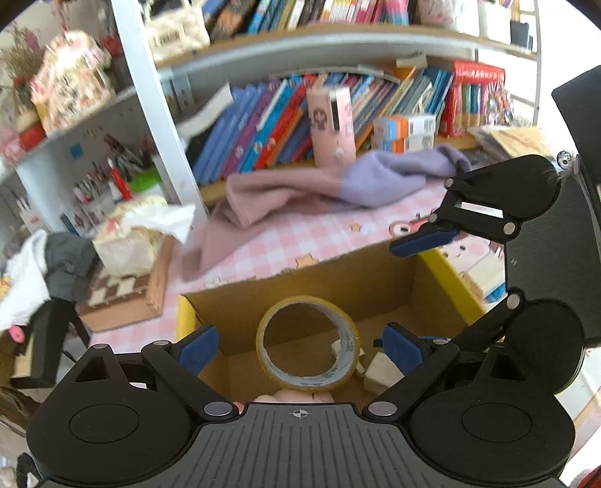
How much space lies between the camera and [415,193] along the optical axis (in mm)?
509

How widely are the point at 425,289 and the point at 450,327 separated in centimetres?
5.0

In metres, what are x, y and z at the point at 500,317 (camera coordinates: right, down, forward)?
(0.094, 0.027, 0.106)

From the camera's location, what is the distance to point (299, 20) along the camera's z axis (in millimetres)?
393

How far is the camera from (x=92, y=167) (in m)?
0.62

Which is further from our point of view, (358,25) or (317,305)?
(358,25)

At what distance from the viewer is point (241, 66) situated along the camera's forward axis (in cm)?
56.6

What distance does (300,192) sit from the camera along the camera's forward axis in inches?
18.44

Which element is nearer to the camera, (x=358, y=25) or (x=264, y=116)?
(x=358, y=25)

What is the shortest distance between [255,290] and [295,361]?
4.16 inches

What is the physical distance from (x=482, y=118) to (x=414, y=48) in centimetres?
29.0

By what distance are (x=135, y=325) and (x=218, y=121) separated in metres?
0.41

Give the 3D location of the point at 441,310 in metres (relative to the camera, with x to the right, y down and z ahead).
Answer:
(0.133, 0.049, 0.241)

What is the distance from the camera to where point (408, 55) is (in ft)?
1.88

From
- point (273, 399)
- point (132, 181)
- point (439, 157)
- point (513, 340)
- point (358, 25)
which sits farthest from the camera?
point (132, 181)

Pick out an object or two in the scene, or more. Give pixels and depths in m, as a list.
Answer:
- pink-checked desk (286, 240): 0.461 m
- printed white inner core (306, 344): 0.315 m

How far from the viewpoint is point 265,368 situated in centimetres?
21.5

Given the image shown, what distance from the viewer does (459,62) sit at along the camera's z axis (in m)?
0.50
